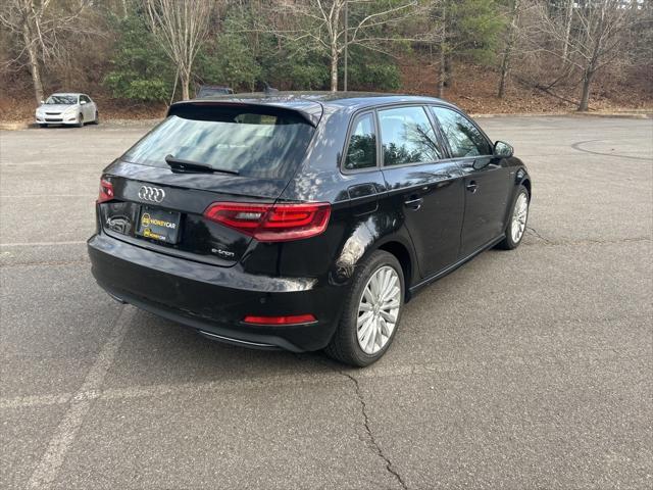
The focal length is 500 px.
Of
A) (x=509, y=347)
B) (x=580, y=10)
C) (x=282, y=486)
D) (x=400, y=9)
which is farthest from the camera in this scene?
(x=580, y=10)

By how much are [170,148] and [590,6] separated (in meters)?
35.6

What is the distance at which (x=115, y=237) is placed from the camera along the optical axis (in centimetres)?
324

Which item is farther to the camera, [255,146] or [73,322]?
[73,322]

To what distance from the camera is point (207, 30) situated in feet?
94.9

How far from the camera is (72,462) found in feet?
7.79

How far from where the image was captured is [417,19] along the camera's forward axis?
91.1ft

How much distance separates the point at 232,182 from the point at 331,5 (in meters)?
27.1

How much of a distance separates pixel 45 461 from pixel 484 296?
11.2ft

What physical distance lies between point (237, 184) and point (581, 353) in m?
2.58

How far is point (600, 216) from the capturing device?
7078 millimetres

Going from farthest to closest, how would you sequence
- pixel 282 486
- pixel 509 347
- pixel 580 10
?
pixel 580 10 → pixel 509 347 → pixel 282 486

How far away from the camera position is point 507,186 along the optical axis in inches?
196

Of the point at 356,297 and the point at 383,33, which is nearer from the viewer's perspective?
the point at 356,297

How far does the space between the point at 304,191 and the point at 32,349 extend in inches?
86.8

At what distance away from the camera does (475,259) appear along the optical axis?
5355mm

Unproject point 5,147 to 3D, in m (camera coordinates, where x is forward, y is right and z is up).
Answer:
(14.86, -9.47, 2.88)

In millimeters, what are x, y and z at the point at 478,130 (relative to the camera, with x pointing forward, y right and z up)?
(4664, 1404, 1063)

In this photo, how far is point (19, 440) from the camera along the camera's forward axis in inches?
99.2

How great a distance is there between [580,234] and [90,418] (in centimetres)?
578

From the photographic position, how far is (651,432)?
8.75 feet

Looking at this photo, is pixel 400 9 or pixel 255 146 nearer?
pixel 255 146

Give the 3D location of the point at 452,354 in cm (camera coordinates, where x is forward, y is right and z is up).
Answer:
(344, 86, -75)
